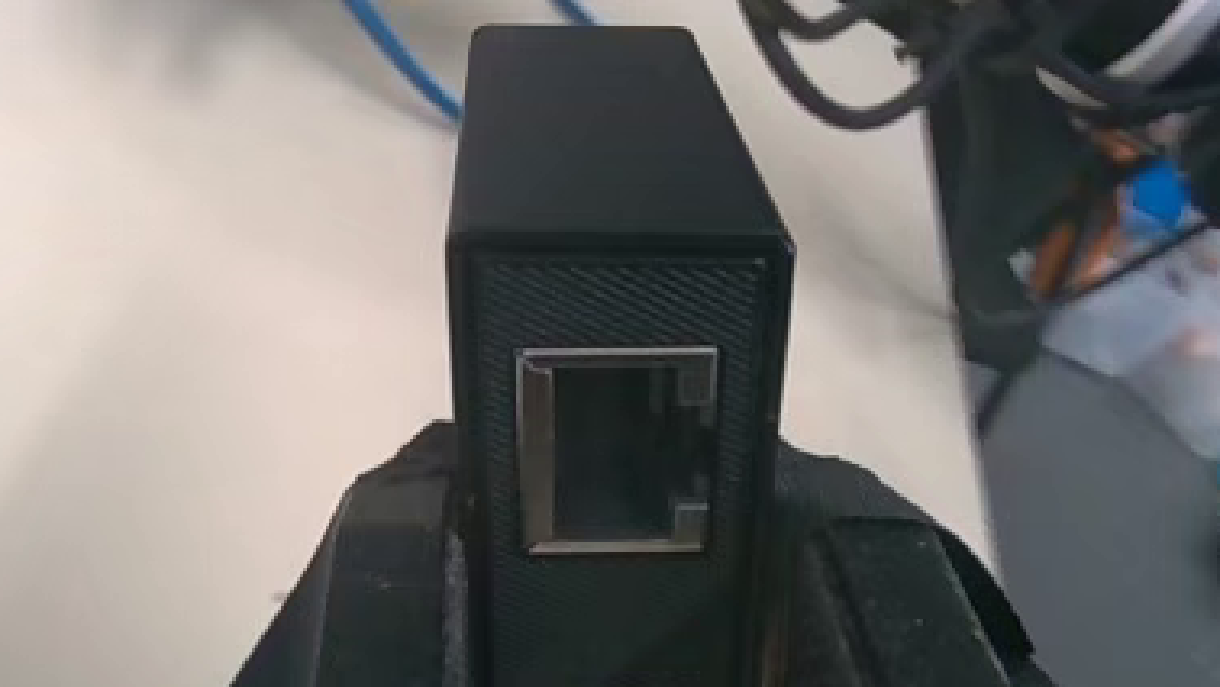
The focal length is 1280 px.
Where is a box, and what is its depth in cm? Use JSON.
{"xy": [614, 440], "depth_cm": 7.7}
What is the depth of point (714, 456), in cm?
7.7
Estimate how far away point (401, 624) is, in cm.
6.9
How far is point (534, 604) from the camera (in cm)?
8.2
